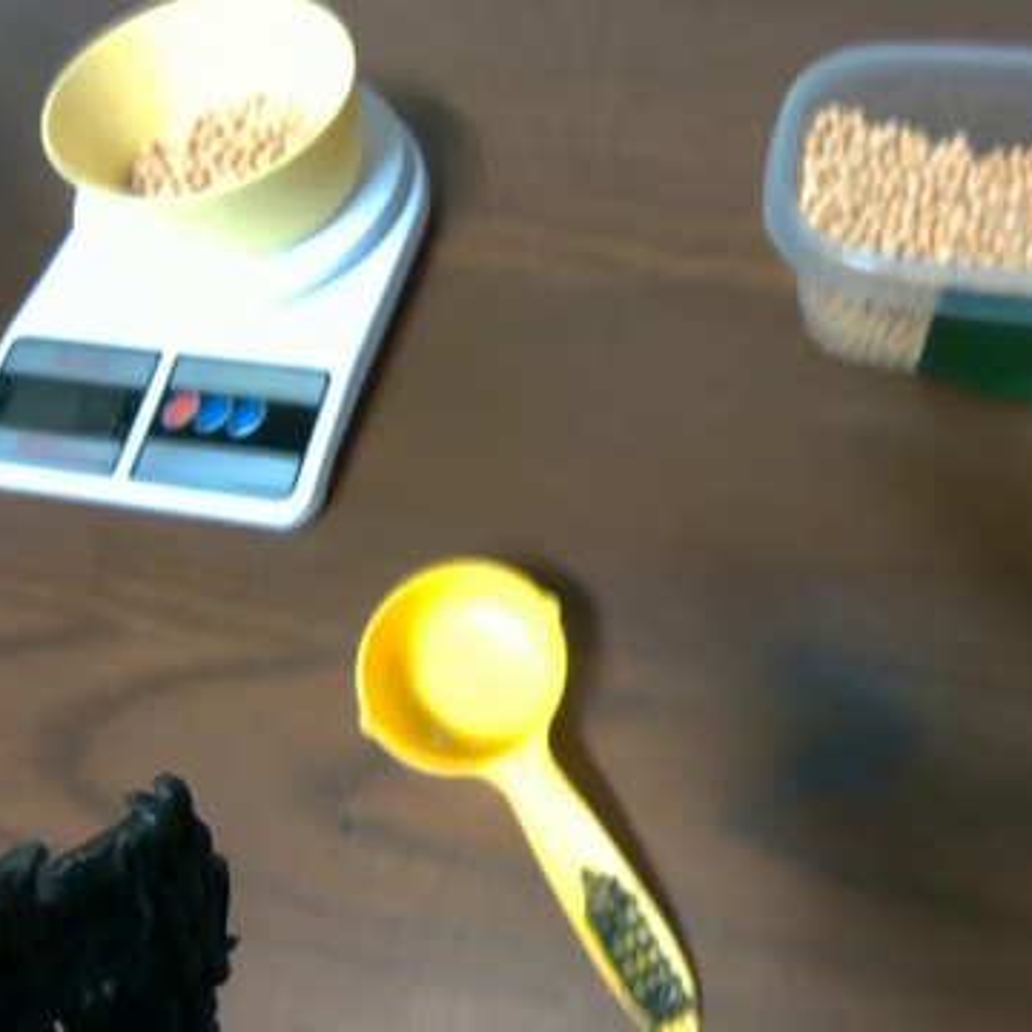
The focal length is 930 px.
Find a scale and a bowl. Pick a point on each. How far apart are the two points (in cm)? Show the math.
Scale: at (164, 399), depth ≈ 36.0 cm
Bowl: at (190, 55), depth ≈ 38.5 cm
Offset in the image plane ≈ 14.7 cm
Depth offset = 38.5 - 36.0 = 2.5 cm
Distance = sqrt(offset in the image plane^2 + depth offset^2) = sqrt(14.7^2 + 2.5^2) = 14.9 cm
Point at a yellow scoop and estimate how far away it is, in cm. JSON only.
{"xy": [460, 675], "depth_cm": 30.4}
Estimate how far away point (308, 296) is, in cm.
37.4
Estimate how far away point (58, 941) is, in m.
0.068
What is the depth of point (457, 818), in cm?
29.6
